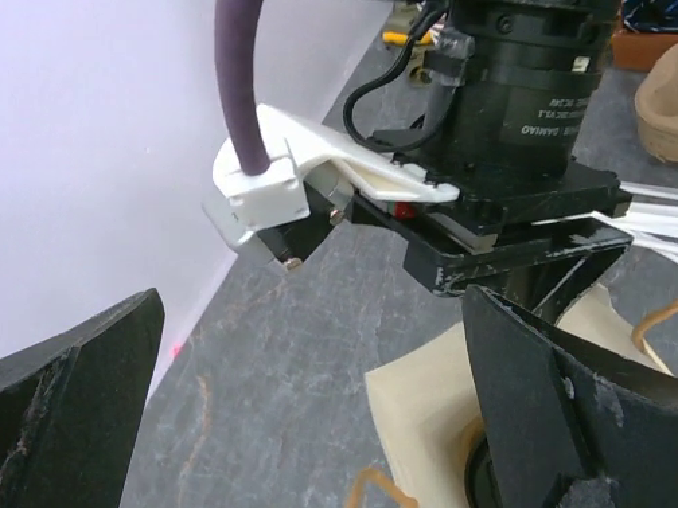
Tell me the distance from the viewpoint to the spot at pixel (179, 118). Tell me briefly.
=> The z-distance from the camera to the spot at pixel (179, 118) is 62.8 centimetres.
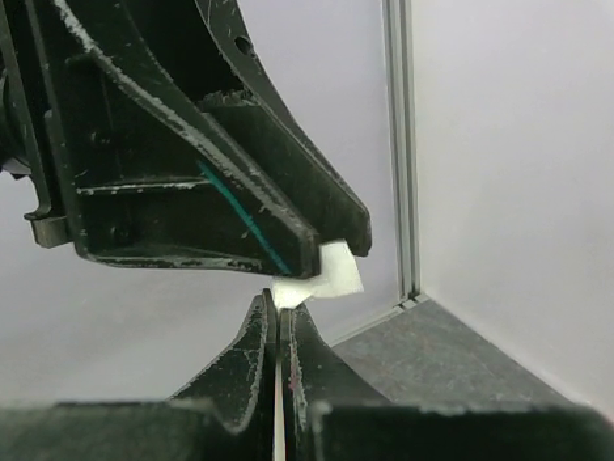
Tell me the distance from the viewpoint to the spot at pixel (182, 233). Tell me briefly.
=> The z-distance from the camera to the spot at pixel (182, 233) is 15.1 centimetres.
